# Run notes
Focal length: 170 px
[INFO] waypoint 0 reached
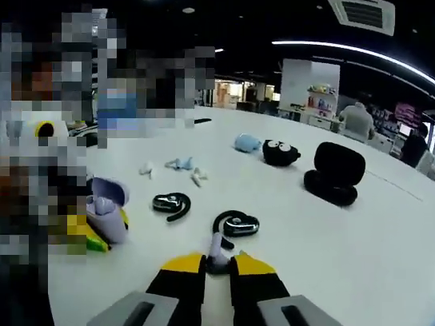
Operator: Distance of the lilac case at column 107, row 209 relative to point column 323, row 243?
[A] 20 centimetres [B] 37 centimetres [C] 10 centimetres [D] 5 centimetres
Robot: A
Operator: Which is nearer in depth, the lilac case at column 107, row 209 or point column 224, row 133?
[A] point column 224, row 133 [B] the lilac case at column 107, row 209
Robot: B
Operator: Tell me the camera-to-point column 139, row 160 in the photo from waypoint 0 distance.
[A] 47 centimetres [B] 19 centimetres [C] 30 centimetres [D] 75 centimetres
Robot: C
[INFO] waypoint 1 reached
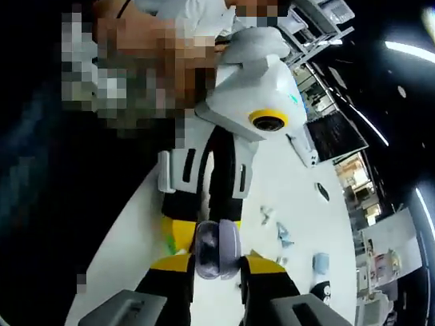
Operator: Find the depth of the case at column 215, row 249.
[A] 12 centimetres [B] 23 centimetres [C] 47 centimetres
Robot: A
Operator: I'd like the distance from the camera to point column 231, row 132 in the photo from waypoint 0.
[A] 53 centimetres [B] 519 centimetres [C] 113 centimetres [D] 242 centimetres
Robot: A
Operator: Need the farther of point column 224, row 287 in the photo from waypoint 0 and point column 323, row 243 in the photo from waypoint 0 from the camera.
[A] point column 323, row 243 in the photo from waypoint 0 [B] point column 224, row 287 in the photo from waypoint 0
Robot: A
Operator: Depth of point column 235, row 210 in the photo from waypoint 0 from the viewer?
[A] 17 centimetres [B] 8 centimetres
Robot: A
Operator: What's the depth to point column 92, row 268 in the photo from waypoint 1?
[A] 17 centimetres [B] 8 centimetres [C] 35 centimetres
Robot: B
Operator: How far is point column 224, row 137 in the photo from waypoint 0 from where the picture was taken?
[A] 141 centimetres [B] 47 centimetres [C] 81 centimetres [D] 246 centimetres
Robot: B
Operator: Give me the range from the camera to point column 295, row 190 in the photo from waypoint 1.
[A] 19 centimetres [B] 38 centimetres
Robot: B
